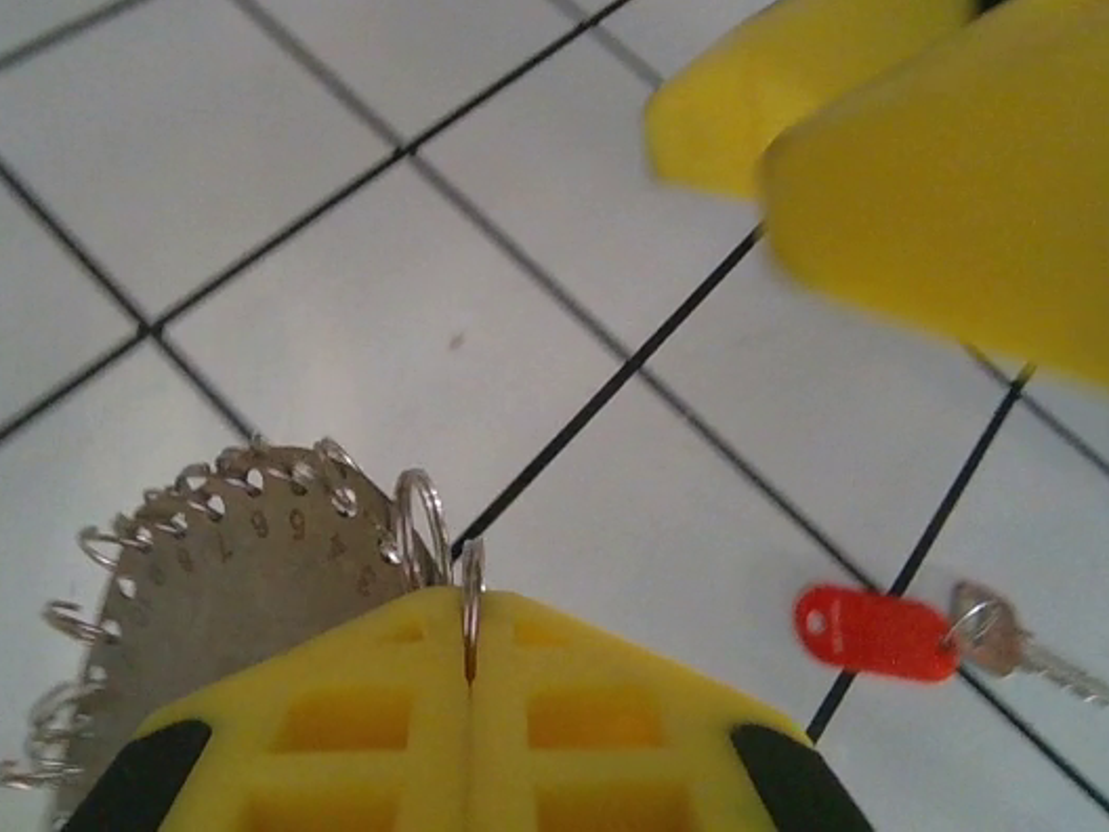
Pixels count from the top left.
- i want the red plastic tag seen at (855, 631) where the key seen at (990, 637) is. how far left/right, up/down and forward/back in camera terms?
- 0.044 m to the right, then 0.006 m down, then 0.010 m forward
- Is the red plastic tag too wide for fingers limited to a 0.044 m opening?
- no
